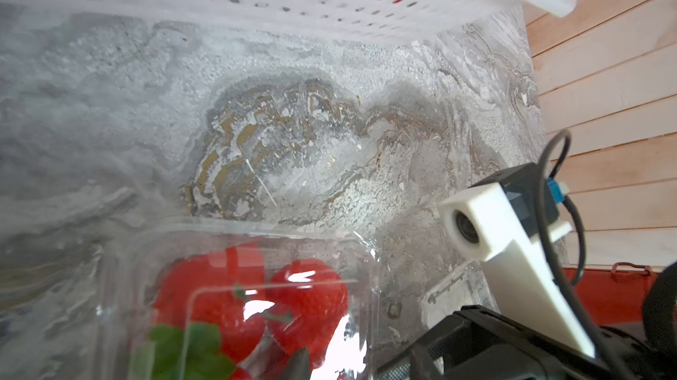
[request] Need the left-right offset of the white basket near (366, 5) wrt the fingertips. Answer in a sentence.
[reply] It's 0.004 m right.
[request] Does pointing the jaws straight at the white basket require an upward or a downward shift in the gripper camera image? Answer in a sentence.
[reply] Camera frame says up.
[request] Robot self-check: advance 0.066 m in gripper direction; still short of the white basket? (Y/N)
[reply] Y
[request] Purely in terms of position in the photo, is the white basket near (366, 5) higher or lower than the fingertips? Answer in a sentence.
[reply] In the photo, the white basket near (366, 5) appears higher than the fingertips.
